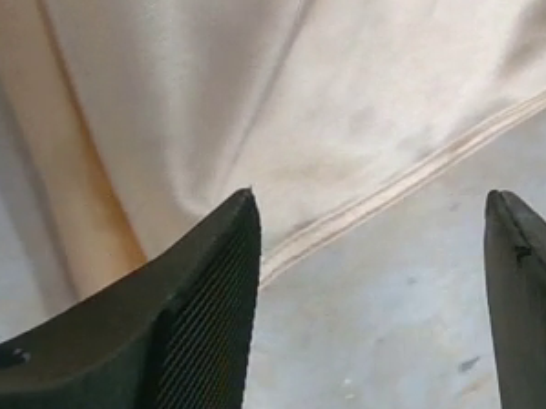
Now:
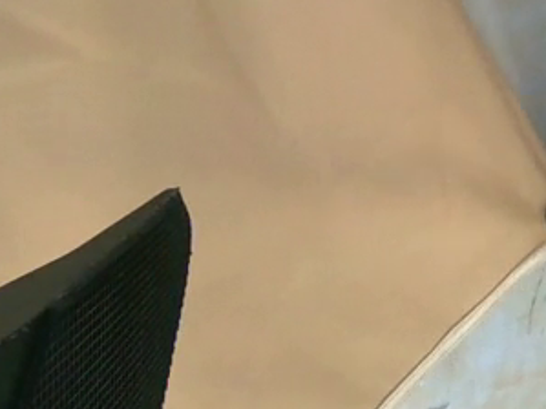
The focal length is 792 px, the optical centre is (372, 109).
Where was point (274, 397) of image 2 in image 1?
[317, 352]
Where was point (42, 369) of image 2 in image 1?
on the gripper
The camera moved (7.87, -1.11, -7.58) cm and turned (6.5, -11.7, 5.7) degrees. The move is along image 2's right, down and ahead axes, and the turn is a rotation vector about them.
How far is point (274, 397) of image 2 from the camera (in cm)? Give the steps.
Same point in image 1: (317, 352)
Lens distortion: small
Without the rotation = (317, 352) rotated by (-6.5, 11.7, -5.7) degrees = (511, 454)
Disparity in x = 511 - 274 = 237 px
Pixels from centre = 511 - 372 = 139 px
Depth = (focal length * move right - pixels from centre * move ahead) / disparity = (792 * 7.87 - 139 * (-7.58)) / 237 = (6233.04 - (-1053.62)) / 237 = 7286.66 / 237 = 30.7 cm
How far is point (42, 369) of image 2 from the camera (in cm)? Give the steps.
Same point in image 1: it moves with the camera, so can't triangulate
Depth ≈ 8.2 cm
